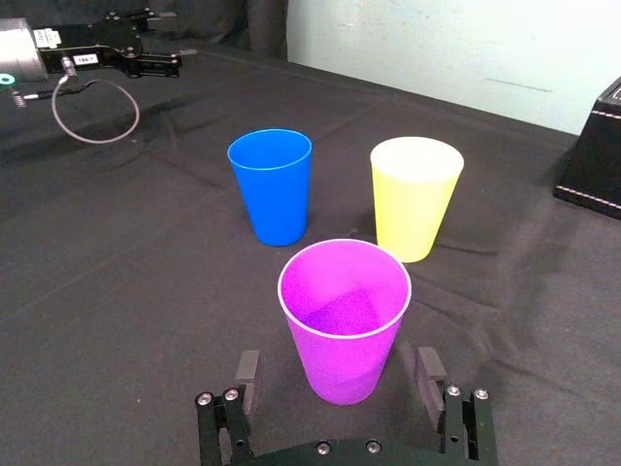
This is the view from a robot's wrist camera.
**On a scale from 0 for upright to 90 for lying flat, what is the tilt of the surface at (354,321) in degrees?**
9

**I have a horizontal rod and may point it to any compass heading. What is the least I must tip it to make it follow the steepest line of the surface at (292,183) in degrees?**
83

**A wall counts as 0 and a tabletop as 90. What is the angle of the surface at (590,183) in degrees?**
0

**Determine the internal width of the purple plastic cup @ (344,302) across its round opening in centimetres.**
6

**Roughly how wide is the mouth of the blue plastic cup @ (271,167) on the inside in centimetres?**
6

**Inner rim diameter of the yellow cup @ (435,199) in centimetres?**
6

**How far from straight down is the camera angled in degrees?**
50

